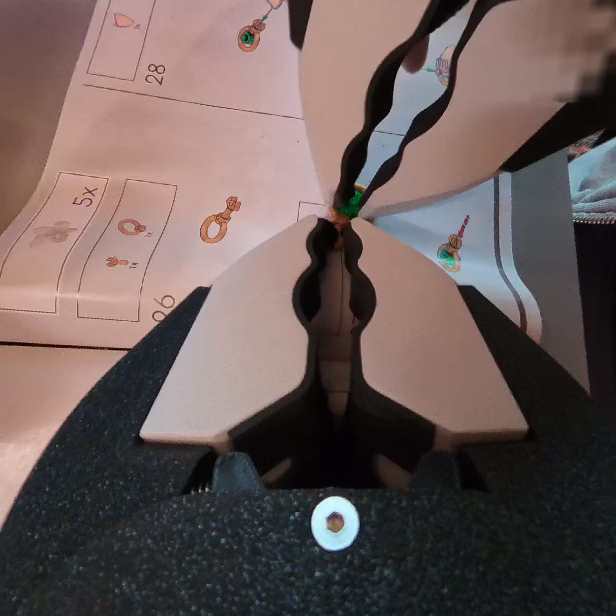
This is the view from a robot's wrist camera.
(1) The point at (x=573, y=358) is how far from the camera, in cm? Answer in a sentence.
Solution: From the viewpoint of this photo, the point at (x=573, y=358) is 14.7 cm away.
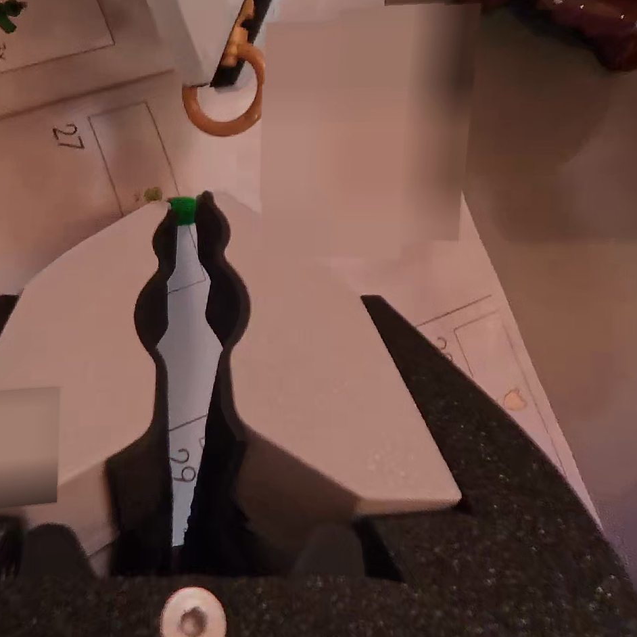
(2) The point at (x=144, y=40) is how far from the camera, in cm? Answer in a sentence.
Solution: From the viewpoint of this photo, the point at (x=144, y=40) is 14.8 cm away.
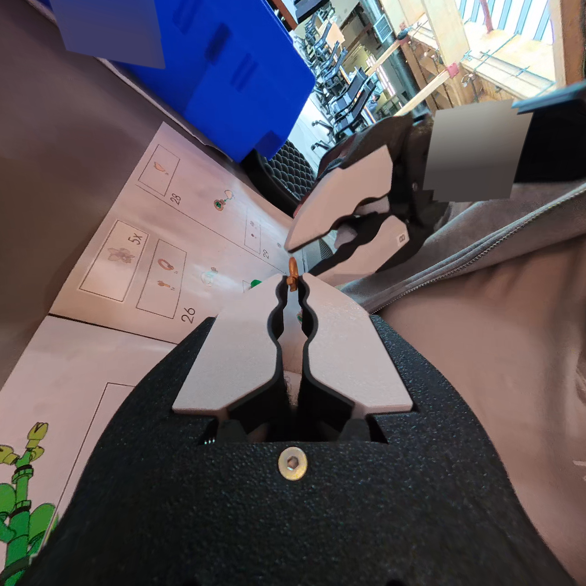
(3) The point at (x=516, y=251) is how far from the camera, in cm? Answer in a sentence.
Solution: From the viewpoint of this photo, the point at (x=516, y=251) is 19.9 cm away.
